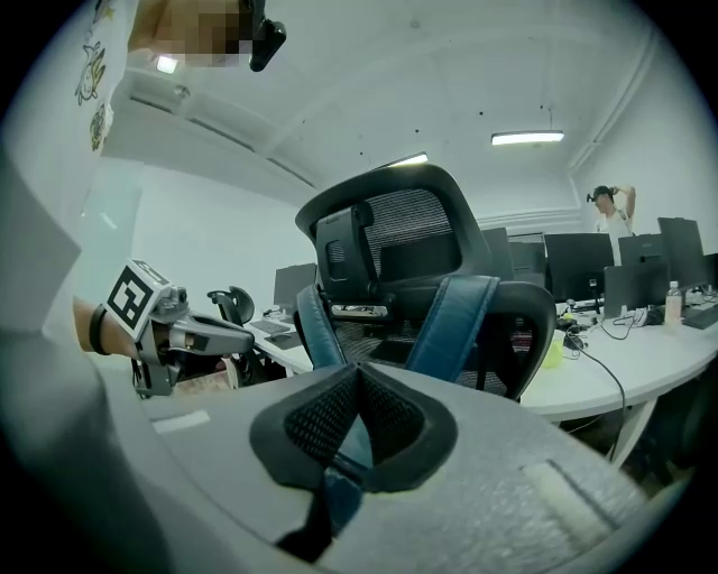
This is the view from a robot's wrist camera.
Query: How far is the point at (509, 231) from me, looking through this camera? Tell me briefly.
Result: The estimated depth of the point at (509, 231) from the camera is 2.43m.
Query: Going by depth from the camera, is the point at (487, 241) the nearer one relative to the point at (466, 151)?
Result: yes
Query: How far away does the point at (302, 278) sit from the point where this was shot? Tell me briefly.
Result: The point at (302, 278) sits 1.15m from the camera.
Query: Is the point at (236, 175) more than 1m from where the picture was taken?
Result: yes
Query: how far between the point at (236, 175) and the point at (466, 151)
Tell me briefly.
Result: The 3D distance between the point at (236, 175) and the point at (466, 151) comes to 3.58m.
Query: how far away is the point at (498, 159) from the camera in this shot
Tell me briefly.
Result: The estimated depth of the point at (498, 159) from the camera is 2.06m.
